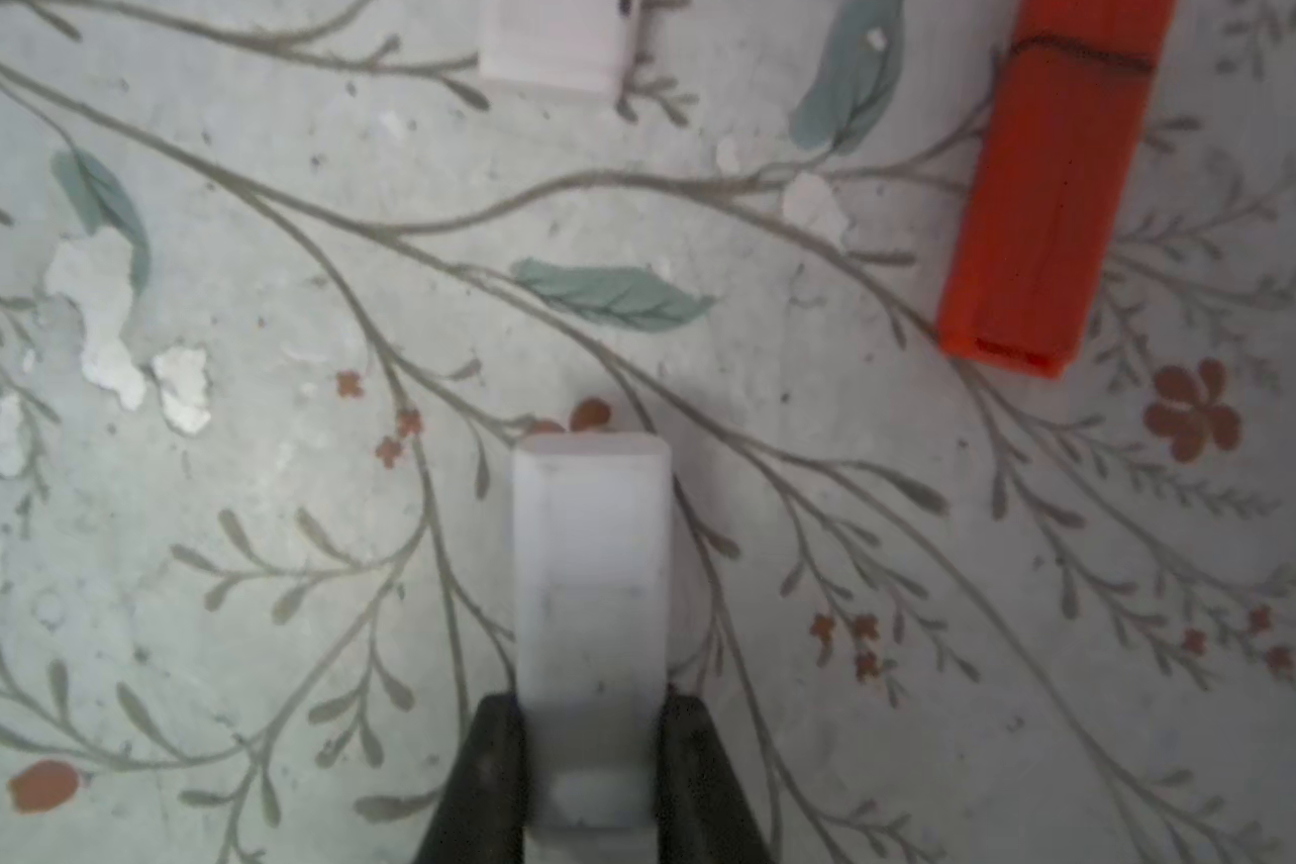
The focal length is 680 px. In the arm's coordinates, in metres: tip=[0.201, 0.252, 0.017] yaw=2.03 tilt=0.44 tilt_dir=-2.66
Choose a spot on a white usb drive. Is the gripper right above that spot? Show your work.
White usb drive: pixel (587, 577)
Where the gripper would land: (595, 740)
Error right in the picture ≈ -0.001 m
Error up in the picture ≈ 0.024 m
Picture right, in the arm's axes = (cos(yaw), sin(yaw)) = (cos(2.03), sin(2.03)) = (-0.443, 0.896)
Picture up, in the arm's axes = (-sin(yaw), cos(yaw)) = (-0.896, -0.443)
Move = error right · picture right + error up · picture up = -0.001 · (-0.443, 0.896) + 0.024 · (-0.896, -0.443) = (-0.021, -0.012) m
Goal = tip + move = (0.201, 0.252) + (-0.021, -0.012) = (0.180, 0.240) m
Distance to move = √((-0.021)² + (-0.012)²) = 0.024 m
Lined up (within 0.02 m)? 0.024 ≥ 0.02, so no
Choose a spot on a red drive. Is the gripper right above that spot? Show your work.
Red drive: pixel (1064, 150)
Where the gripper would land: (595, 740)
Error right in the picture ≈ 0.060 m
Error up in the picture ≈ 0.075 m
Picture right, in the arm's axes = (cos(yaw), sin(yaw)) = (cos(2.03), sin(2.03)) = (-0.443, 0.896)
Picture up, in the arm's axes = (-sin(yaw), cos(yaw)) = (-0.896, -0.443)
Move = error right · picture right + error up · picture up = 0.060 · (-0.443, 0.896) + 0.075 · (-0.896, -0.443) = (-0.094, 0.021) m
Goal = tip + move = (0.201, 0.252) + (-0.094, 0.021) = (0.107, 0.273) m
Distance to move = √((-0.094)² + 0.021²) = 0.096 m
Lined up (within 0.02 m)? 0.096 ≥ 0.02, so no
